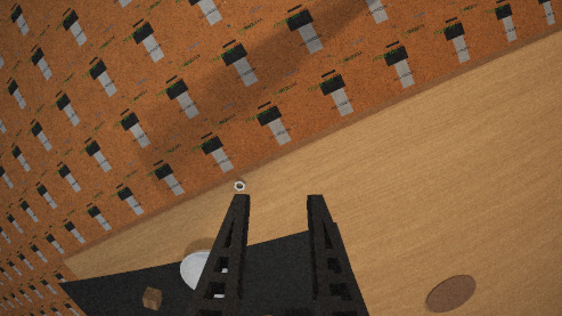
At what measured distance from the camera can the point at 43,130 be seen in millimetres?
1154

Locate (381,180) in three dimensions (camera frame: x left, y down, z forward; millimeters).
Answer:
(-129, 29, 387)

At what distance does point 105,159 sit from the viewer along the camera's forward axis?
1202 mm

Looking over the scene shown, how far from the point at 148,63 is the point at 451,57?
1097 millimetres

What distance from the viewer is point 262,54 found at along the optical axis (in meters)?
1.010

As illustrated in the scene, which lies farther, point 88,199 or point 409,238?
point 88,199

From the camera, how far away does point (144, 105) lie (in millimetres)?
1098

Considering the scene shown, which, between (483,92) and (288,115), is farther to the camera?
(288,115)

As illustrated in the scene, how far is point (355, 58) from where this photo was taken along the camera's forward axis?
3.286 ft

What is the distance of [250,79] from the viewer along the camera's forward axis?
3.438 ft

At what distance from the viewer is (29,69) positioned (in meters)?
1.032

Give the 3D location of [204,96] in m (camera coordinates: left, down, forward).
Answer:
(0.272, -0.221, 1.078)

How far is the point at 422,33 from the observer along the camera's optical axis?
947 millimetres

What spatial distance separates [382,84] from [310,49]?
0.915ft

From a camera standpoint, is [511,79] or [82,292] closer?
[511,79]

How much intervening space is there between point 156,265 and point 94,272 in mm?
157

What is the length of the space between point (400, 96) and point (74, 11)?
1.219m
